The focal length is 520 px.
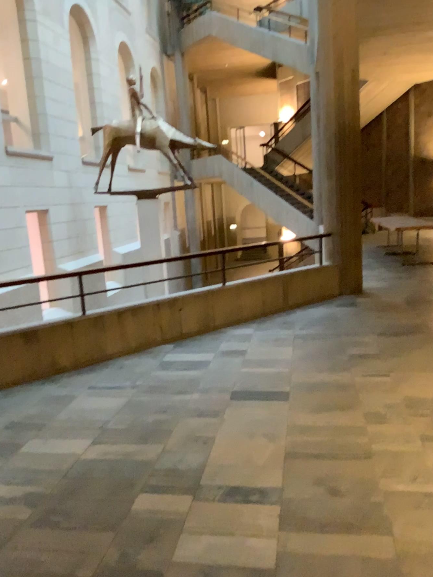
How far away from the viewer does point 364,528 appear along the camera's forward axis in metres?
2.36

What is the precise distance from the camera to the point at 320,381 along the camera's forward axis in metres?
4.19

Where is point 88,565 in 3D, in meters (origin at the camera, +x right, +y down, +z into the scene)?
(-0.55, 1.20, 2.23)

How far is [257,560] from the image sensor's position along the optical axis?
2.20 meters

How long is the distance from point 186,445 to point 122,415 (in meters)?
0.70

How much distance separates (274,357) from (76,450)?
2.16 metres

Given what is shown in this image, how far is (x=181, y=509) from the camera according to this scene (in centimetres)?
259

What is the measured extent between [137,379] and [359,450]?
84.0 inches

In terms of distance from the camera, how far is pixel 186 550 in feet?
7.49

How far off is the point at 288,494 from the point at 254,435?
2.30ft

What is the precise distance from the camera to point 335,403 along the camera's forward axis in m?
3.75

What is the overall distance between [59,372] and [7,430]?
126 centimetres

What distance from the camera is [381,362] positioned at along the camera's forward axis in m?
4.53

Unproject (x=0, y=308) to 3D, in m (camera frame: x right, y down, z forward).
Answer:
(-1.98, 0.18, 4.72)

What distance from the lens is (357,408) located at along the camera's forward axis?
3648 millimetres

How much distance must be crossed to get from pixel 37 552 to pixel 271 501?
113 centimetres

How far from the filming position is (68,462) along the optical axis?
3140 mm

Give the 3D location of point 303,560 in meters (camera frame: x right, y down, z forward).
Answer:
(0.37, 1.15, 2.19)
